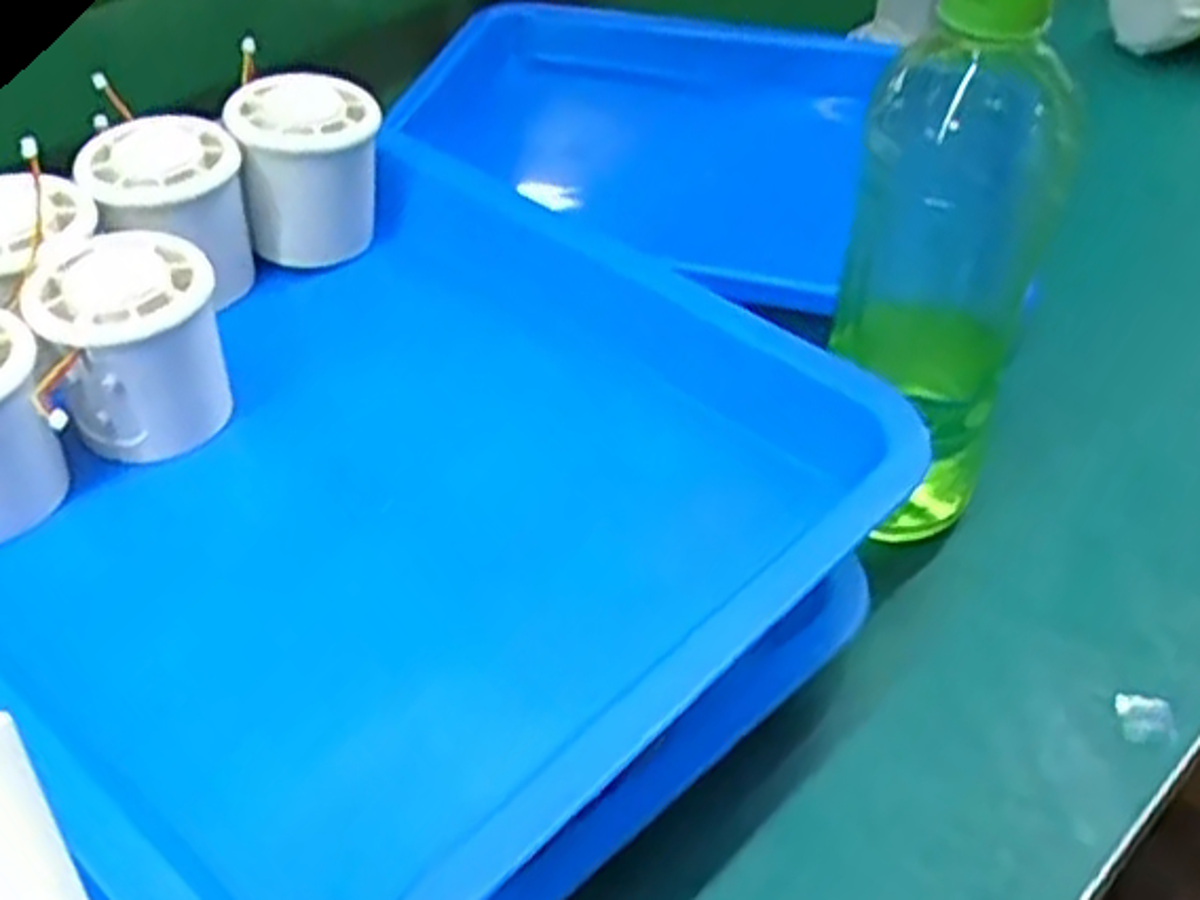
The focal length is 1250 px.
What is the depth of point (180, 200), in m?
0.436
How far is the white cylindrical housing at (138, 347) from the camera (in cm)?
40.8
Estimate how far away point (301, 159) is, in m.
0.459
